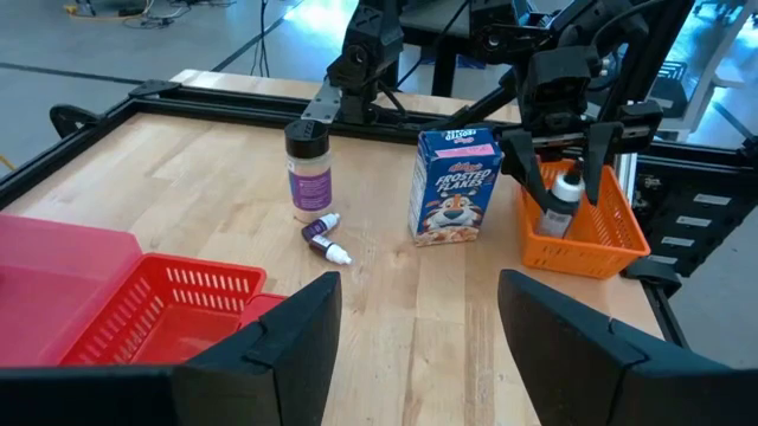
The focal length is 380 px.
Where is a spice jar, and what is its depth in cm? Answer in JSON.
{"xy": [306, 131], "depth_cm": 38.6}
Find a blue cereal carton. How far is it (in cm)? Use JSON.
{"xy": [458, 157], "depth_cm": 35.3}
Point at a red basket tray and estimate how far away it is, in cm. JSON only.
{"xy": [172, 311], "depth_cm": 34.8}
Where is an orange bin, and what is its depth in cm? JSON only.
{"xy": [601, 253], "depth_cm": 37.0}
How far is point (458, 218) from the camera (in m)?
0.409
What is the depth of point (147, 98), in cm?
61.4
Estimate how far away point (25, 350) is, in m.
0.319
